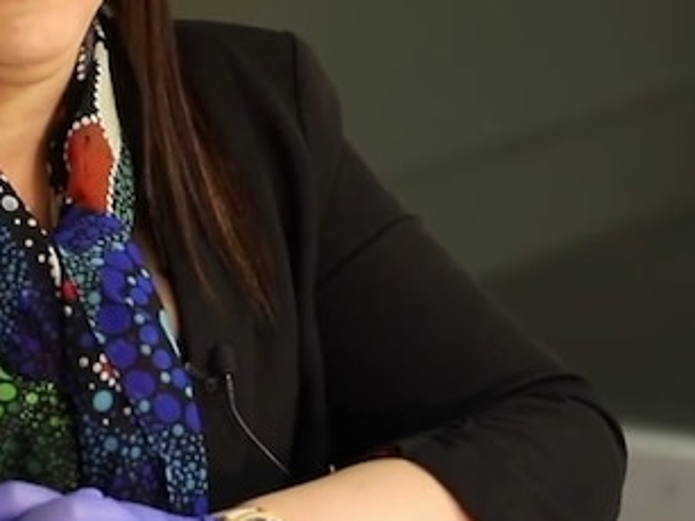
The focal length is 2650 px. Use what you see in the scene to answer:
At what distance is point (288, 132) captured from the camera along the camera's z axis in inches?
81.2

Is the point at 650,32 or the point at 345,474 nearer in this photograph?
the point at 345,474

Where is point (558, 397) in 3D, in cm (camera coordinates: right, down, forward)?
(16, 10, 200)

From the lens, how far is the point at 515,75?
4413 millimetres

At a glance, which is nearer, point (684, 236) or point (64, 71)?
point (64, 71)

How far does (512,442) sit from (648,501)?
8.32 ft

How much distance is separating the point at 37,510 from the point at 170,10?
56 cm

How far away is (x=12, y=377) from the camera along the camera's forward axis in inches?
73.6

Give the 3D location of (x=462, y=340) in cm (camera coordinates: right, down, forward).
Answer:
(9, 6, 203)

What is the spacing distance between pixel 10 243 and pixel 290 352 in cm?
25

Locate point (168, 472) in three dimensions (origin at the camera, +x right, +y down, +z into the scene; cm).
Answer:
(-13, 15, 188)

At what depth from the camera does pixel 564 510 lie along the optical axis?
1.87 metres

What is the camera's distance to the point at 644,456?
4.45 m

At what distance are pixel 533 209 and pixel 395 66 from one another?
1.11 feet

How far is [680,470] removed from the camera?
14.4ft

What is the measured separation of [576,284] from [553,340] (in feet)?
0.36

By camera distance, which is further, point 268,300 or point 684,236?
point 684,236

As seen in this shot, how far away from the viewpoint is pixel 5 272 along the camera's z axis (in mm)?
1870

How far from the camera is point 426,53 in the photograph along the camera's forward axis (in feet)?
14.7

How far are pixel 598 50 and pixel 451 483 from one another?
2566 millimetres

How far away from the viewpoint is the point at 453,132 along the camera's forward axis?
4.51 metres
